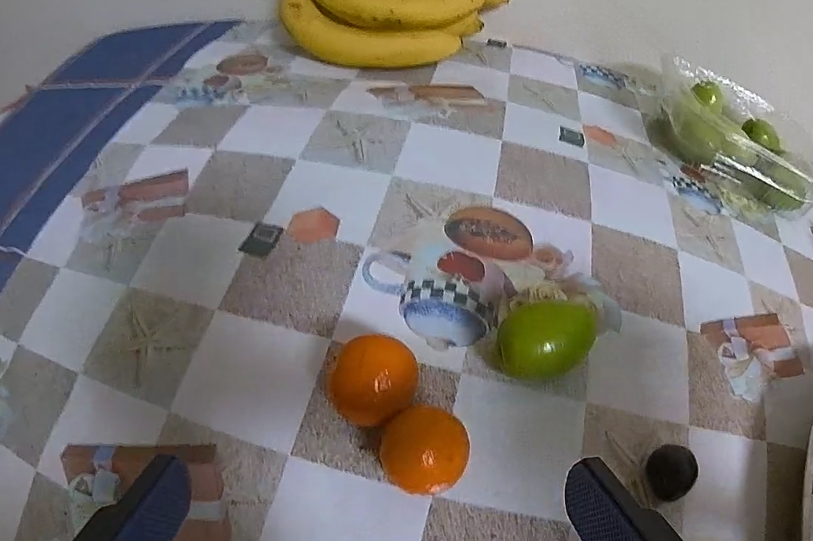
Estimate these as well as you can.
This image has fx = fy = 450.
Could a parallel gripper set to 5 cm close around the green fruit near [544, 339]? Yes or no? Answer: yes
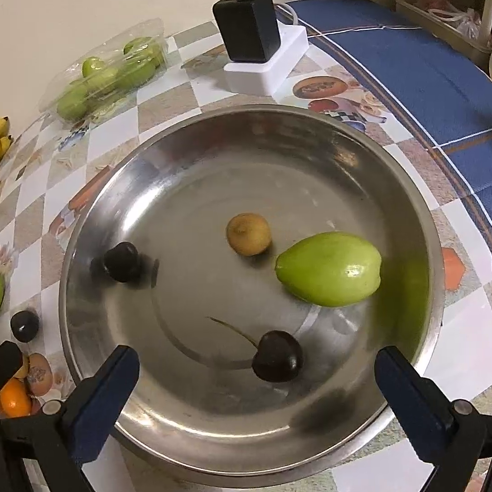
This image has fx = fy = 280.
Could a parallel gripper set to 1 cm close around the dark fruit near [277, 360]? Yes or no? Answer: no
